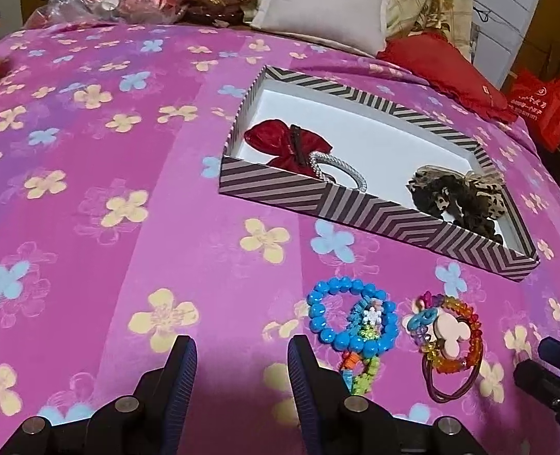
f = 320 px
pixel column 42, row 84 z-depth (mm) = 344
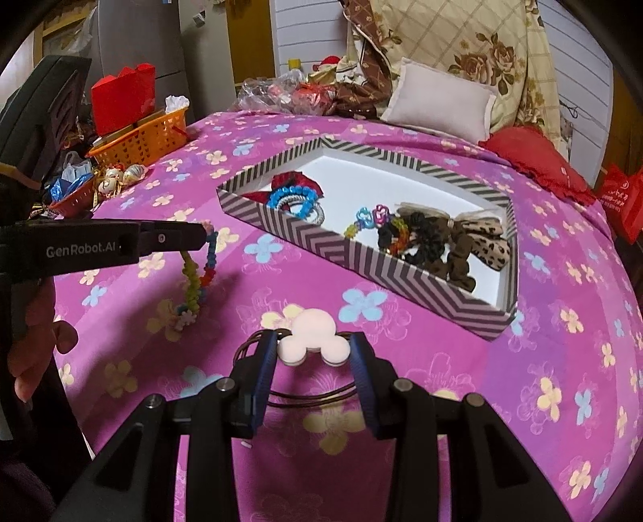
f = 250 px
pixel column 392, row 423 z-depth (mm) = 62
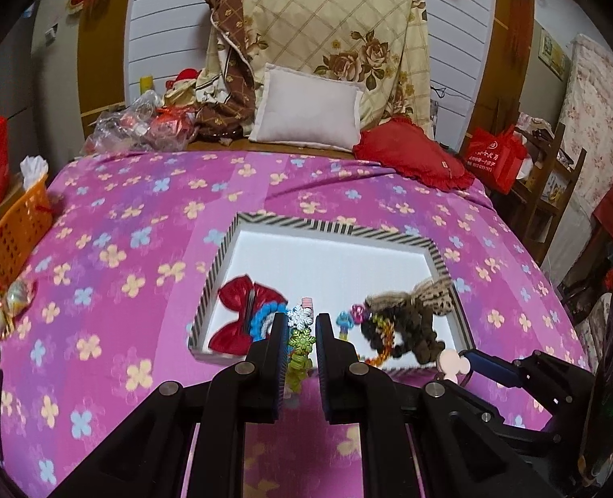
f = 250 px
pixel column 242, row 199 z-depth (mm) = 432
